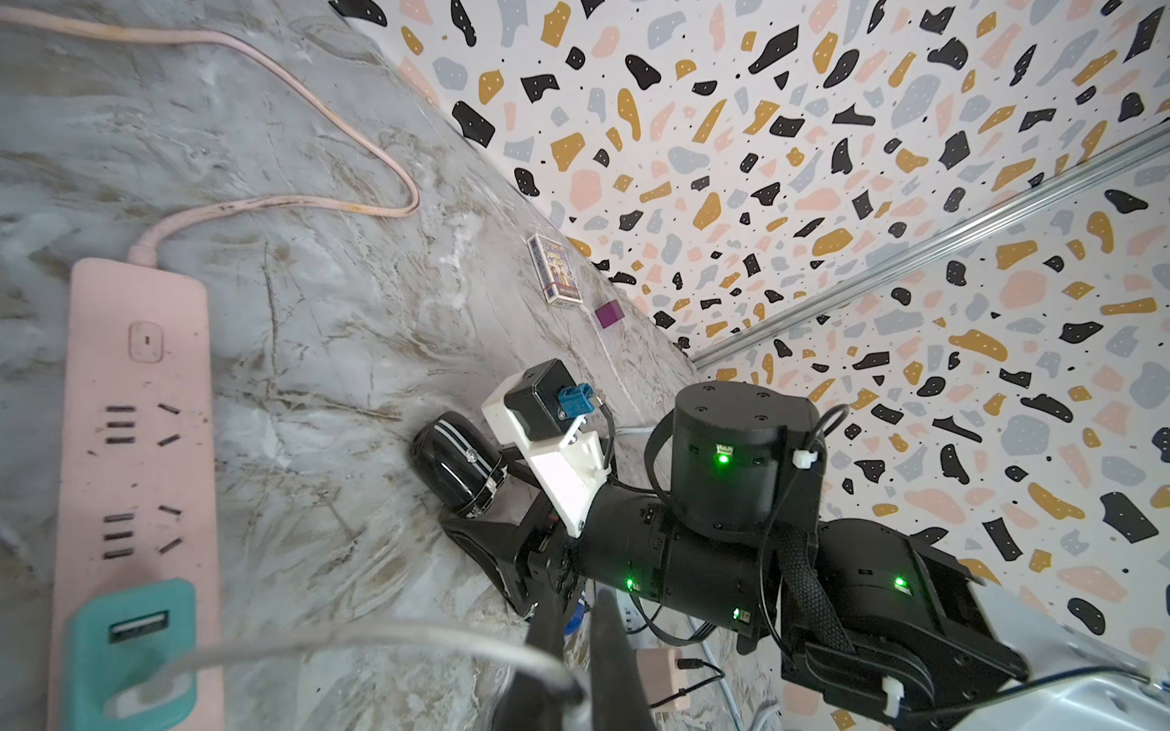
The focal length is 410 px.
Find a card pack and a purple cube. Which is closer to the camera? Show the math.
Card pack: pixel (556, 272), depth ≈ 52.0 cm
Purple cube: pixel (609, 313), depth ≈ 60.7 cm
Compare the depths: 52.0 < 60.7
Answer: card pack
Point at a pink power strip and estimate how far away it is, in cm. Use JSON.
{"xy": [134, 443], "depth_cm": 16.6}
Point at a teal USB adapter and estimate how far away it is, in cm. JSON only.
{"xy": [130, 646], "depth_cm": 14.0}
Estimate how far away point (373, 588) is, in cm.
24.2
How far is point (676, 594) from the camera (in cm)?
21.5
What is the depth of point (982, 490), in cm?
61.0
